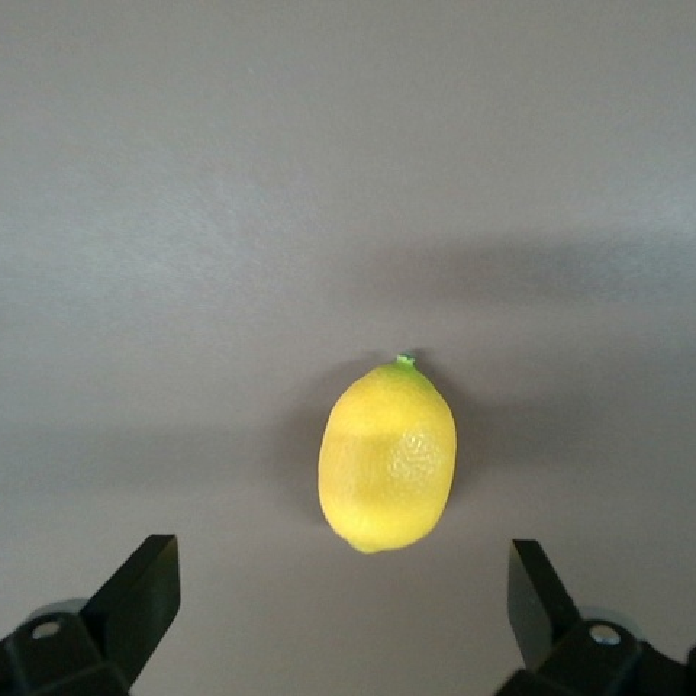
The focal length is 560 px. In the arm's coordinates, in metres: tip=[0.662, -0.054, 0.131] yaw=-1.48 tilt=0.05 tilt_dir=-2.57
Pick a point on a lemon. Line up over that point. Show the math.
Lemon: at (386, 463)
Where the gripper would land: (352, 474)
Gap right in the image ≈ 0.014 m
Gap up in the image ≈ 0.005 m
Image right, in the arm's axes = (cos(yaw), sin(yaw)) = (cos(-1.48), sin(-1.48)) = (0.091, -0.996)
Image up, in the arm's axes = (-sin(yaw), cos(yaw)) = (0.996, 0.091)
Move = gap right × image right + gap up × image up = 0.014 × (0.091, -0.996) + 0.005 × (0.996, 0.091) = (0.006, -0.013) m
Target = tip + move = (0.662, -0.054) + (0.006, -0.013) = (0.668, -0.067) m
Length of the move = √(0.006² + (-0.013)²) = 0.014 m
Lined up to begin with (within 0.02 m)? 0.014 < 0.02, so yes
